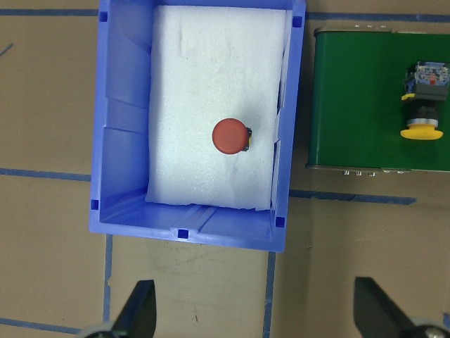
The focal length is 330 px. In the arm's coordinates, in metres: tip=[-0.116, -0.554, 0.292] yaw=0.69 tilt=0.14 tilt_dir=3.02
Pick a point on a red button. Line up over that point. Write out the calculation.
Red button: at (230, 133)
Spot straight below the gripper: (258, 213)
Offset right in the picture ≈ -0.026 m
Offset up in the picture ≈ 0.096 m
Picture right, in the arm's axes = (cos(yaw), sin(yaw)) = (cos(0.69), sin(0.69)) = (0.771, 0.637)
Picture up, in the arm's axes = (-sin(yaw), cos(yaw)) = (-0.637, 0.771)
Move = offset right * picture right + offset up * picture up = -0.026 * (0.771, 0.637) + 0.096 * (-0.637, 0.771) = (-0.081, 0.057) m
New position = tip + move = (-0.116, -0.554) + (-0.081, 0.057) = (-0.197, -0.497) m
Length of the move = sqrt((-0.081)^2 + 0.057^2) = 0.099 m
Lined up to begin with (within 0.02 m)? 0.099 >= 0.02, so no
